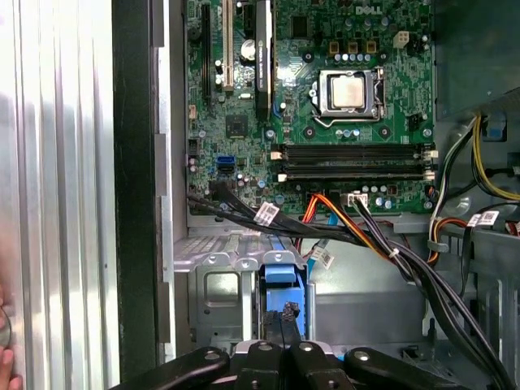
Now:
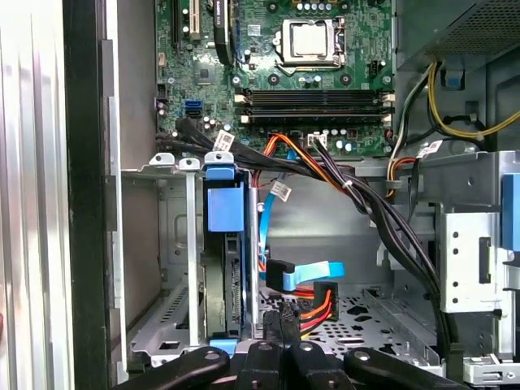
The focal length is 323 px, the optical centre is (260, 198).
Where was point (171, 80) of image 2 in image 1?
[202, 133]
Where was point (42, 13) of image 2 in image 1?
[67, 61]
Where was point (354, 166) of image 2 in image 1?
[392, 221]
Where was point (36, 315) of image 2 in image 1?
[57, 376]
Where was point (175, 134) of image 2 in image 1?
[207, 192]
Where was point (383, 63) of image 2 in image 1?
[424, 117]
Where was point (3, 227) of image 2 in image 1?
[23, 283]
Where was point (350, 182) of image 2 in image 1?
[397, 250]
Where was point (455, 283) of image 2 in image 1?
out of view
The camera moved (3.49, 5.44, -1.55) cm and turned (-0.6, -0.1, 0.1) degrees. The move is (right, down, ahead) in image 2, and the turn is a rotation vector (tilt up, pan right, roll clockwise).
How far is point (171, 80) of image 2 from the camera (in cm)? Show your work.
Same point in image 1: (202, 133)
Lens distortion: small
Corrected for the turn = (202, 133) rotated by (0.6, 0.1, -0.1) degrees = (202, 130)
Parallax in y = 130 - 80 = 50 px
Pixels from centre = 130 - 198 = -68 px
Depth = (focal length * move down - pixels from centre * move ahead) / parallax = (323 * 5.44 - (-68) * (-1.55)) / 50 = (1757.12 - 105.4) / 50 = 1651.72 / 50 = 33.0 cm
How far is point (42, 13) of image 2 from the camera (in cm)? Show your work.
Same point in image 1: (67, 61)
Lens distortion: small
Corrected for the turn = (67, 61) rotated by (0.6, 0.1, -0.1) degrees = (67, 57)
Parallax in y = 57 - 13 = 44 px
Pixels from centre = 57 - 198 = -141 px
Depth = (focal length * move down - pixels from centre * move ahead) / parallax = (323 * 5.44 - (-141) * (-1.55)) / 44 = (1757.12 - 218.55) / 44 = 1538.57 / 44 = 35.0 cm
